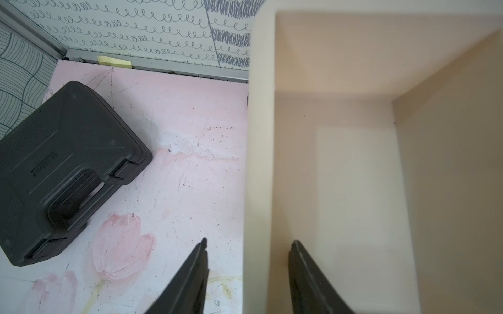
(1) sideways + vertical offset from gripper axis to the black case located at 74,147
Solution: Left: 11.1 inches and down: 1.3 inches
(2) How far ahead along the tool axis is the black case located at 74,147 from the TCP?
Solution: 7.7 inches
